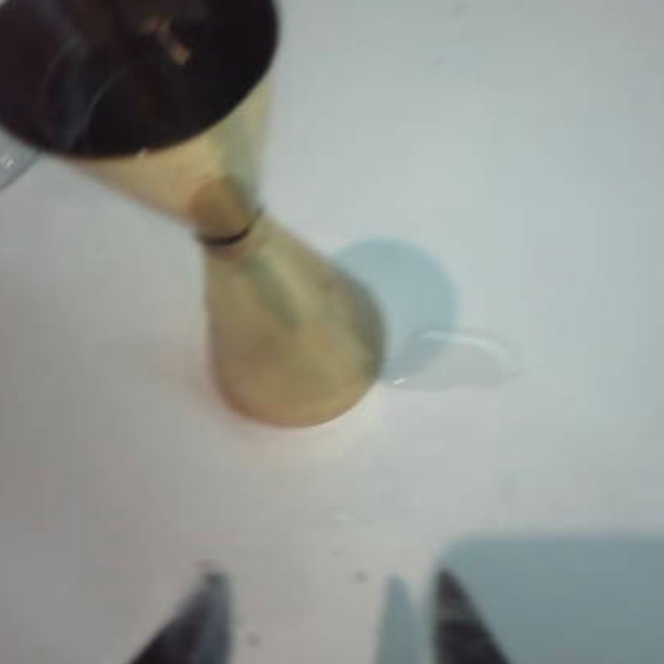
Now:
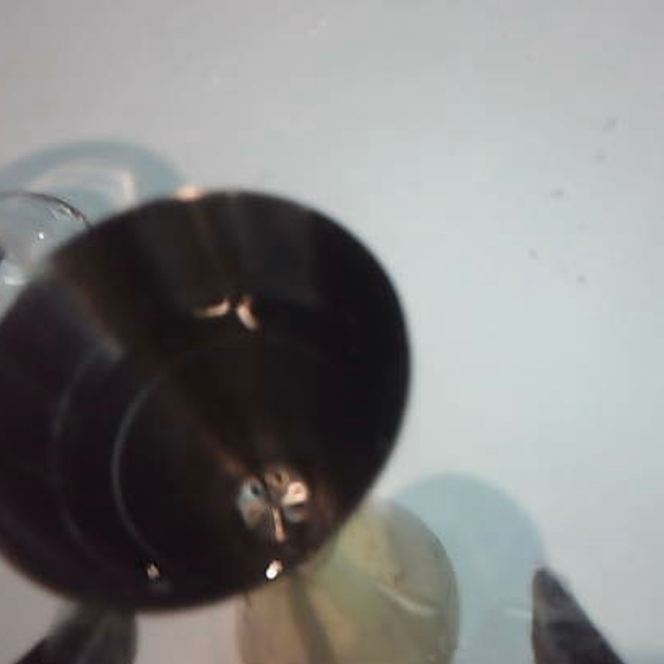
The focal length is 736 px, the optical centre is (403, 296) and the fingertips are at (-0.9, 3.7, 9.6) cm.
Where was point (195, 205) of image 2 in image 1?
out of view
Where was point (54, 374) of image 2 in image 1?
[36, 64]
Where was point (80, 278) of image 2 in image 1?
out of view
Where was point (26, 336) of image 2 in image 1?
[16, 26]
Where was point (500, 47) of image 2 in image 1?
out of view
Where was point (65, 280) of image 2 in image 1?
out of view
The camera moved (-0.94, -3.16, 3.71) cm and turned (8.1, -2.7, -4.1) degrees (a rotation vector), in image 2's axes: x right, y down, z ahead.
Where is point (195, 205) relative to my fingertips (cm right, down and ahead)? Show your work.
In image 1: out of view, so can't triangulate
Depth ≈ 8.2 cm
Right of the camera = (x - centre x) · depth / focal length = (195 - 403) · 8.2 / 736 = -2.3 cm
Down from the camera = (y - centre y) · depth / focal length = (205 - 296) · 8.2 / 736 = -1.0 cm
Offset = (right, down, depth) - fingertips = (-2.3, -1.0, 8.2) - (-0.9, 3.7, 9.6) = (-1.4, -4.7, -1.4) cm
Between the fingers? no
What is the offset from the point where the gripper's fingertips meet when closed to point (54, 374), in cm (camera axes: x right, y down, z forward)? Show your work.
In image 1: (36, 64)
Lens distortion: small
With the camera's turn undone = (36, 64) rotated by (-8.1, 2.7, 4.1) degrees = (103, 155)
Parallax in y = 155 - 374 = -219 px
Pixels from centre = 155 - 296 = -141 px
Depth = (focal length · move down - pixels from centre · move ahead) / parallax = (736 · (-3.16) - (-141) · 3.71) / (-219) = (-2325.76 - (-523.11)) / (-219) = -1802.65 / (-219) = 8.2 cm
Right of the camera = (x - centre x) · depth / focal length = (54 - 403) · 8.2 / 736 = -3.9 cm
Down from the camera = (y - centre y) · depth / focal length = (374 - 296) · 8.2 / 736 = 0.9 cm
Offset = (right, down, depth) - fingertips = (-3.9, 0.9, 8.2) - (-0.9, 3.7, 9.6) = (-3.0, -2.8, -1.4) cm
Between the fingers? no
